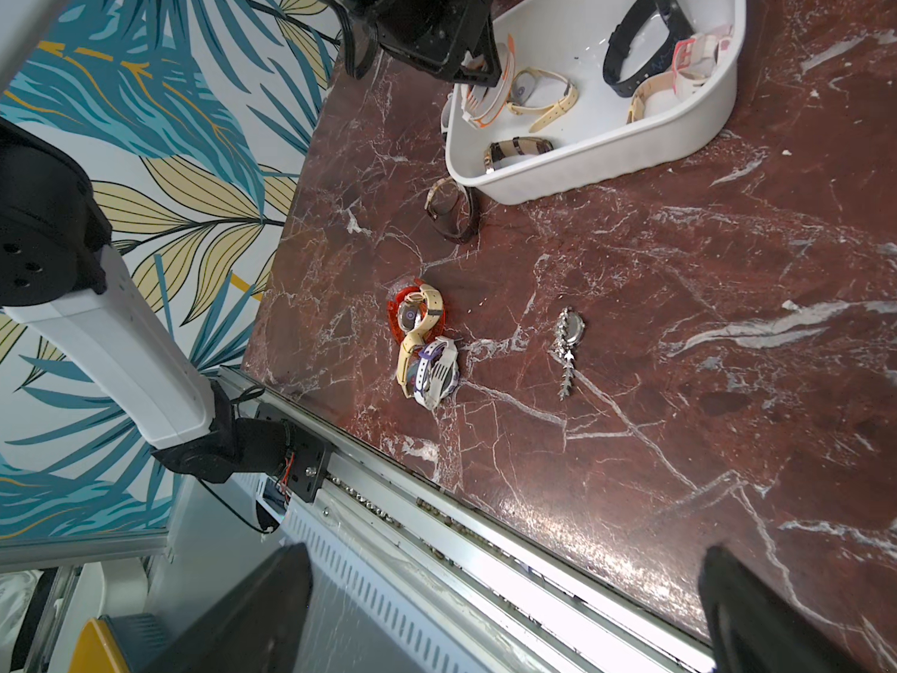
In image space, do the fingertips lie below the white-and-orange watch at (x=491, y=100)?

Yes.

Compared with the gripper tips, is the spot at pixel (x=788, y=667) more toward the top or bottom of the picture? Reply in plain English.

The spot at pixel (x=788, y=667) is nearer the bottom of the picture than the gripper tips.

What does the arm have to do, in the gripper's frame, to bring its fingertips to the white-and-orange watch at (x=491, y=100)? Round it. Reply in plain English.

0.01 m to the left, 0.10 m up and 0.38 m forward to get there.

